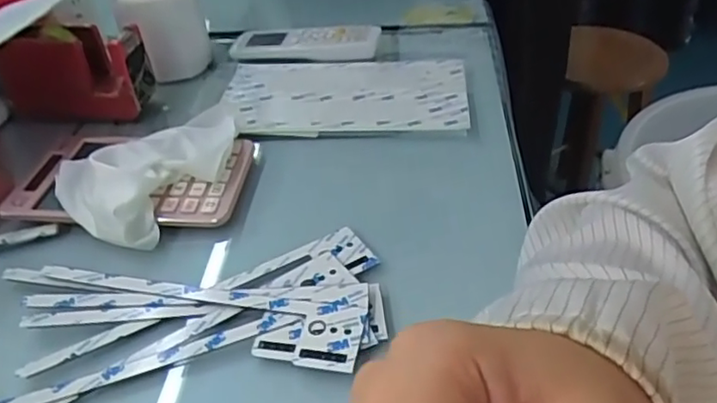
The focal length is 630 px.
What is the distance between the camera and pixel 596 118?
1.30 m

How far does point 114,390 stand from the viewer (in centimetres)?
36.1

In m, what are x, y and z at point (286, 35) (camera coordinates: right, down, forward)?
(-0.078, -0.179, 0.671)

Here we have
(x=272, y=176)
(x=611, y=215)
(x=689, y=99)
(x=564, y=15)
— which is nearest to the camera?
(x=611, y=215)

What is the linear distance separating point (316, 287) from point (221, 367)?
0.08m

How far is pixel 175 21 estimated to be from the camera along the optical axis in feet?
2.11

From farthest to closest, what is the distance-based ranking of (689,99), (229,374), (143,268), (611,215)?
(689,99)
(143,268)
(229,374)
(611,215)

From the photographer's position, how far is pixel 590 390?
158 millimetres

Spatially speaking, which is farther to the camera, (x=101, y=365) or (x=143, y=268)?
(x=143, y=268)

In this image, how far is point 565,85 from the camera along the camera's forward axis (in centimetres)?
130.1

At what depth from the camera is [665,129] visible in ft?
2.97

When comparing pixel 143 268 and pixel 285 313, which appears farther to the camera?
pixel 143 268

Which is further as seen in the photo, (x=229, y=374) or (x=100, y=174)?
(x=100, y=174)

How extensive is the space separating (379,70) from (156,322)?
0.35 m

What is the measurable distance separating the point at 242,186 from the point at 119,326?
0.14 meters

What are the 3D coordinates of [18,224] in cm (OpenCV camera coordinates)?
(-25.6, 1.7, 46.9)

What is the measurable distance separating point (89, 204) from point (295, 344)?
0.633 feet

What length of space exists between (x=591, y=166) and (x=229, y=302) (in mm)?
1100

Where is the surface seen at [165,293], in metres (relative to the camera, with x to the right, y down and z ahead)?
(-0.125, 0.060, 0.406)

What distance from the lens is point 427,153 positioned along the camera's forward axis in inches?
20.75

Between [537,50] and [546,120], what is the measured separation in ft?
0.62

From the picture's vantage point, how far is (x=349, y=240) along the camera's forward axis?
0.44 meters

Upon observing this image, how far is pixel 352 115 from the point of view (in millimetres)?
558
